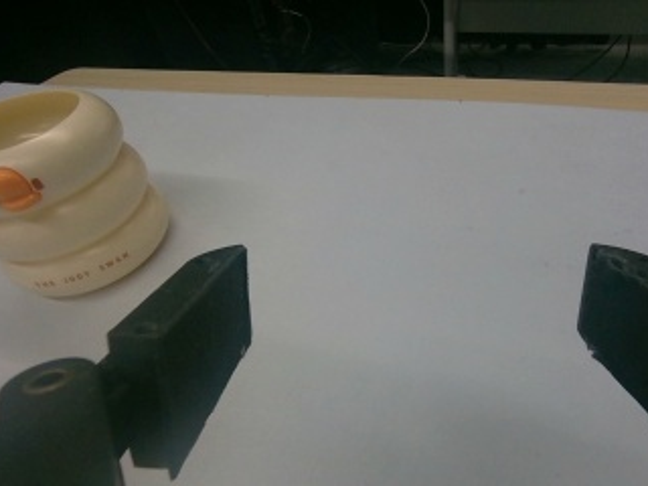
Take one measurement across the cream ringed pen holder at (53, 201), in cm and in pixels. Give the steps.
Physical size ~ 12.7 cm
Opposite edges: (2, 102), (95, 288)
Size in the image = sqrt((95 - 2)**2 + (288 - 102)**2) = 208 px
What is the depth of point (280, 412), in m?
0.20
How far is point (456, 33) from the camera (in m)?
1.54
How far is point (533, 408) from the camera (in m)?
0.19
